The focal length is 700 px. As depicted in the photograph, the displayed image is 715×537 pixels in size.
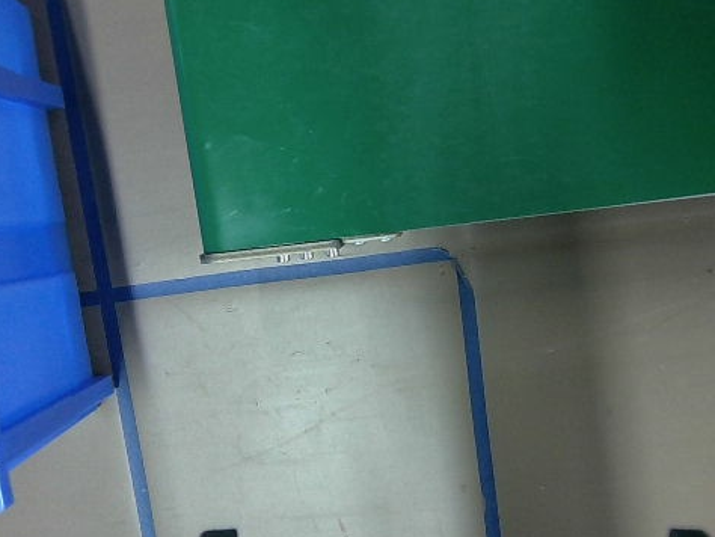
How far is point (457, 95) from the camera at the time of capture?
383 mm

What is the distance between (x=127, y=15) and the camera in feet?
1.512

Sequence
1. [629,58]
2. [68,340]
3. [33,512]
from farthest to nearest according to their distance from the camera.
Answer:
[33,512], [68,340], [629,58]

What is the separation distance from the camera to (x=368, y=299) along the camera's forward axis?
0.467m

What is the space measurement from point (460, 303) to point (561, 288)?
68mm

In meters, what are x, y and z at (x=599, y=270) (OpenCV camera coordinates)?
(0.160, 0.001, 0.454)

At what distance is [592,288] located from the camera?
45.5cm

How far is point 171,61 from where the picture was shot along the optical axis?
18.17 inches

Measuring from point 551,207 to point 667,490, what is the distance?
0.759 feet

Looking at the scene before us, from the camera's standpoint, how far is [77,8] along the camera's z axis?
18.23 inches

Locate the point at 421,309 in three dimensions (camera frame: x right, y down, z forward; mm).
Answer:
(43, 28, 465)

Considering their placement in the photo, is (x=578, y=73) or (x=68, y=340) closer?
(x=578, y=73)

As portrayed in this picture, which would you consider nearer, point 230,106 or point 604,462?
point 230,106

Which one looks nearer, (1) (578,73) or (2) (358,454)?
(1) (578,73)

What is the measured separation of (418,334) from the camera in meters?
0.467

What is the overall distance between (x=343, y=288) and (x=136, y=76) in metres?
0.190

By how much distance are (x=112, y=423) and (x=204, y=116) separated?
0.228 metres

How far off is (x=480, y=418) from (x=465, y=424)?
0.036ft

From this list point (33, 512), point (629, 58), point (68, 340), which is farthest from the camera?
point (33, 512)

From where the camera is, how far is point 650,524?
468 millimetres

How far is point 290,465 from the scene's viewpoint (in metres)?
0.483

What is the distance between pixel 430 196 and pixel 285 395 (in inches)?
7.08

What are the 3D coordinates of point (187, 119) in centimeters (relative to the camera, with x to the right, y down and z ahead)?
(-9.3, -8.2, 39.7)
